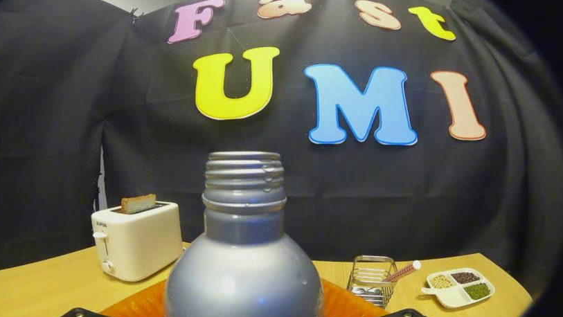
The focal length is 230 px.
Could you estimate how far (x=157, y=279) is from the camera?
36.0 cm

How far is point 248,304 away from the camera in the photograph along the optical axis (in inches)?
2.19

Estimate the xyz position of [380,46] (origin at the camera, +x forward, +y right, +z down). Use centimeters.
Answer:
(64.8, 36.4, -45.8)

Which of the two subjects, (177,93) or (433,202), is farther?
(177,93)

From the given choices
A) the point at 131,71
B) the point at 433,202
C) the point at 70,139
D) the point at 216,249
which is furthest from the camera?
the point at 131,71

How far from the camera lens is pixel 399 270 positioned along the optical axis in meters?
0.233

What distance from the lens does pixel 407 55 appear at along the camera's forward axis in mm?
627

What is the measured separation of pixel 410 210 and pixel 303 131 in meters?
0.409

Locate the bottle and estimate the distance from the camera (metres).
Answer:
(242, 294), 0.058 metres

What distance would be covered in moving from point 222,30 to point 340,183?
2.584 feet

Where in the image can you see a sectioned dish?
[458,287]

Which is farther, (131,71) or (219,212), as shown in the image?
(131,71)

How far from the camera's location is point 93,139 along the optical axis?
0.799m

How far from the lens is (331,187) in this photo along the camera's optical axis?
62.0cm

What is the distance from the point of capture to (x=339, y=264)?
1.494ft

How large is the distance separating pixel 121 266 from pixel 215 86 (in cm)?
67.8

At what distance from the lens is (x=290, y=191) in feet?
2.095

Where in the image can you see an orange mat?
(138, 304)

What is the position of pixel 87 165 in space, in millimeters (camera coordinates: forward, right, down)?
(761, -874, 6)

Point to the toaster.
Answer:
(136, 239)

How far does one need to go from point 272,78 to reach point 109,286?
781mm

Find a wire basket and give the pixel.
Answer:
(372, 279)
